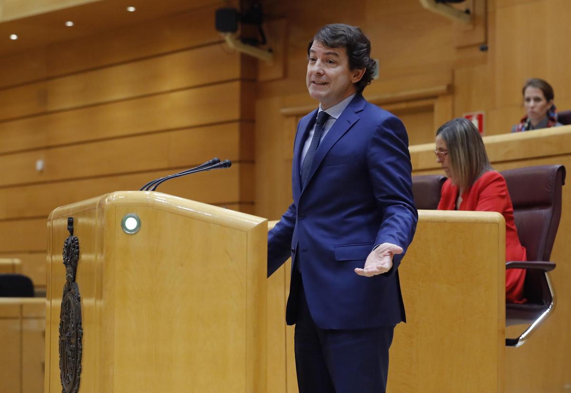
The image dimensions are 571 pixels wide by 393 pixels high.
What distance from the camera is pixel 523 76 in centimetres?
970

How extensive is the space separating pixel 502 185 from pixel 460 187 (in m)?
0.30

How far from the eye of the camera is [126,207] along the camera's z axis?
3260 mm

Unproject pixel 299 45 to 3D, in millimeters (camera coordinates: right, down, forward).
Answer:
(116, -1291, 12680)

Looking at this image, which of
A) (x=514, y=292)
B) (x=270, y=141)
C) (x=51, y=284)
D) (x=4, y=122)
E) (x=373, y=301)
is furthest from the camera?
(x=4, y=122)

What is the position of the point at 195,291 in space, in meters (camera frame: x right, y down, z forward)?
(-0.20, 0.21, 3.29)

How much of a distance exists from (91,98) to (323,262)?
12219 mm

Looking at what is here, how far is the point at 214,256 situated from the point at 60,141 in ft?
41.4

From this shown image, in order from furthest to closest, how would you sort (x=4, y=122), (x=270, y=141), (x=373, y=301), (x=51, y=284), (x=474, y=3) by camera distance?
(x=4, y=122)
(x=270, y=141)
(x=474, y=3)
(x=51, y=284)
(x=373, y=301)

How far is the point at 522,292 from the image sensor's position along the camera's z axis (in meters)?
5.59

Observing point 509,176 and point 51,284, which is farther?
point 509,176

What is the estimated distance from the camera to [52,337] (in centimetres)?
436

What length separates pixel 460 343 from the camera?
4.42m

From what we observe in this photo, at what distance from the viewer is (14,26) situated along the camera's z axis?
48.0 feet

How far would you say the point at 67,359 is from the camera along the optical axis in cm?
372

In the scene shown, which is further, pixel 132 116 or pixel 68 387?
pixel 132 116

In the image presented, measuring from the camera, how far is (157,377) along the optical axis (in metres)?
3.26

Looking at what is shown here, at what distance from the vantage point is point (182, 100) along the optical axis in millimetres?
13781

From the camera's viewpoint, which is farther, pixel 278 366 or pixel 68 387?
pixel 278 366

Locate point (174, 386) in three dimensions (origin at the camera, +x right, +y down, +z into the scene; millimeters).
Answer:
(-243, 418, 3268)

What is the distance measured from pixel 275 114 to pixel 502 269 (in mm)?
8691

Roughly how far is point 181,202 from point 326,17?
30.0 ft

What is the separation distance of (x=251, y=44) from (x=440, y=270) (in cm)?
837
